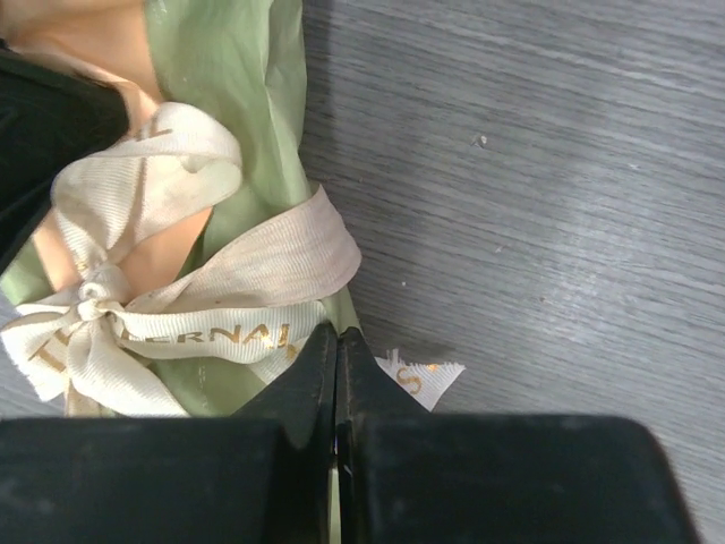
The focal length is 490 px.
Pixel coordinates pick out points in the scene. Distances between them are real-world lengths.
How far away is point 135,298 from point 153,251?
1.5 centimetres

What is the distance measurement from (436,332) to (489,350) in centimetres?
1.9

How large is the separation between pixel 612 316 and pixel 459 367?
5.2 centimetres

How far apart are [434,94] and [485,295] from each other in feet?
0.218

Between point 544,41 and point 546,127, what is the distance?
0.024 metres

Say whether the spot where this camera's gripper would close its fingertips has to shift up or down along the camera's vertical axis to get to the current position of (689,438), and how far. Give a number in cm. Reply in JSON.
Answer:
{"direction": "down", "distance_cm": 3.6}

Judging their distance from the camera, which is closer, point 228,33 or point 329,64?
point 228,33

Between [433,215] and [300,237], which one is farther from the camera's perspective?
[433,215]

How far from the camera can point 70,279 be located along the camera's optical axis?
5.76 inches

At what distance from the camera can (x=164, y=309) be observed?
13.5 cm

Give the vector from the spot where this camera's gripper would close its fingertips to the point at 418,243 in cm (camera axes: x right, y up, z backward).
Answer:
(2.7, 3.0, -1.5)

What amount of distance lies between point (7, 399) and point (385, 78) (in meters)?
0.213

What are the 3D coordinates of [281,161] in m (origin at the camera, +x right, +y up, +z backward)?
(-0.022, 0.030, -0.131)

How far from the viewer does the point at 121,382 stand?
130 millimetres

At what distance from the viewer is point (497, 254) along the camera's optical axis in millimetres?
161

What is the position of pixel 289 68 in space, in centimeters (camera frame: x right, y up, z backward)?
(-2.0, 5.5, -13.1)

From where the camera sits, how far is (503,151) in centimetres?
15.2

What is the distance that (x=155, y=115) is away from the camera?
0.428 ft

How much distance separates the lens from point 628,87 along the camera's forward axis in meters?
0.142

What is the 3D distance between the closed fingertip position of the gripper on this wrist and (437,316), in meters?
0.040

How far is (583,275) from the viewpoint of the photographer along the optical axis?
0.520ft

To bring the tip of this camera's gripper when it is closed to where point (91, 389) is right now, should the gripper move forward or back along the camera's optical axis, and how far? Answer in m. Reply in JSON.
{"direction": "back", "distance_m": 0.020}

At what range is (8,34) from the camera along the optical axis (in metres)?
0.126

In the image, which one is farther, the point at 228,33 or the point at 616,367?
the point at 616,367

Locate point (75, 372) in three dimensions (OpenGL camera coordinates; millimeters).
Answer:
(-78, -27, -130)
